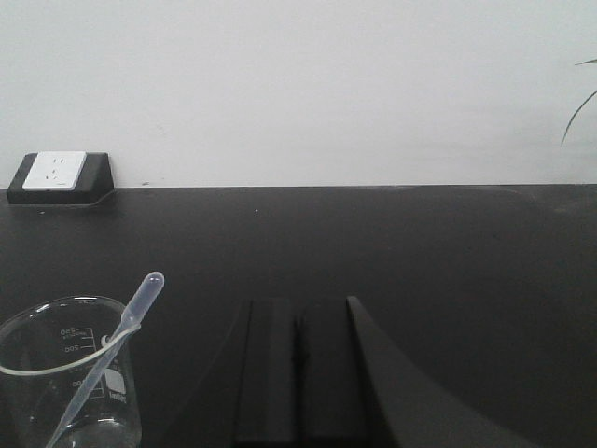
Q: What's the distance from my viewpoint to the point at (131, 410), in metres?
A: Roughly 0.312m.
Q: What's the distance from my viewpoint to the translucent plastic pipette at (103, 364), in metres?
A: Roughly 0.276m.
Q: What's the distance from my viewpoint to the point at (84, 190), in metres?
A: Roughly 0.771m.
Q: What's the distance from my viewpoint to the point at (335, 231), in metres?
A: Roughly 0.654m.
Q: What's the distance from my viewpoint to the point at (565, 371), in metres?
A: Roughly 0.392m.
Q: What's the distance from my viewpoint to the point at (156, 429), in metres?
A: Roughly 0.334m.
